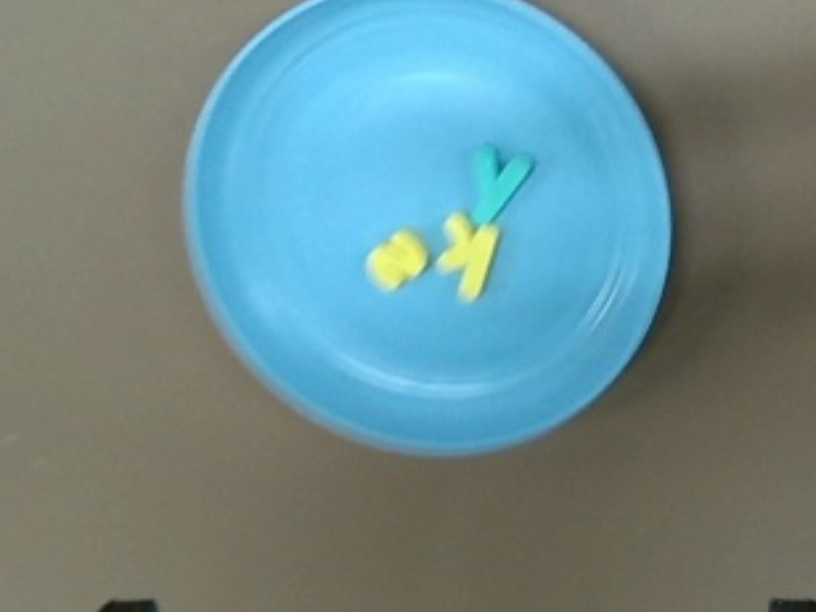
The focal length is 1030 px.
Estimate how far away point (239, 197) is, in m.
0.429
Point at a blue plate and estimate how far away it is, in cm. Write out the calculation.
Pixel: (345, 128)
Opposite edges: (253, 40), (603, 390)
Span in the image = √((603 − 253)² + (390 − 40)²) = 495 px
Physical span ≈ 19.7 cm
Distance = focal length × physical span / span in the image = 1030 × 19.7 / 495 = 41.0 cm
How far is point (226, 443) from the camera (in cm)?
48.1
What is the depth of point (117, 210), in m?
0.455
